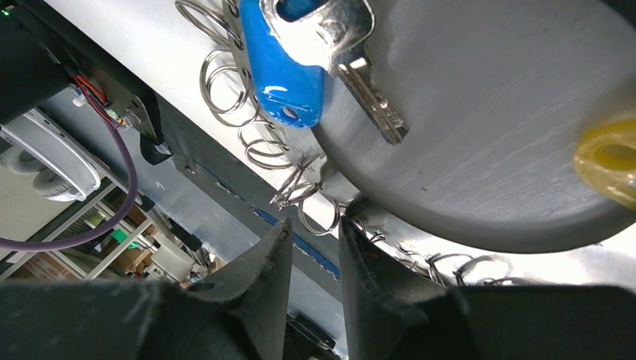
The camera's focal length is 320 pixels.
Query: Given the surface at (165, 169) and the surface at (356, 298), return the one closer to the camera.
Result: the surface at (356, 298)
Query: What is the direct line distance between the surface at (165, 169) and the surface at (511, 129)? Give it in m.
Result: 0.329 metres
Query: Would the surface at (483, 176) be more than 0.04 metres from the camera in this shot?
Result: yes
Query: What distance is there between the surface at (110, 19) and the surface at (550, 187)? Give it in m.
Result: 0.187 metres
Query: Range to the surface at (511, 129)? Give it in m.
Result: 0.068 metres
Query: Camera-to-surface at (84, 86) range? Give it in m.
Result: 0.234 metres
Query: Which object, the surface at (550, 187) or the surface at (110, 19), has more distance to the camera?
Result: the surface at (110, 19)
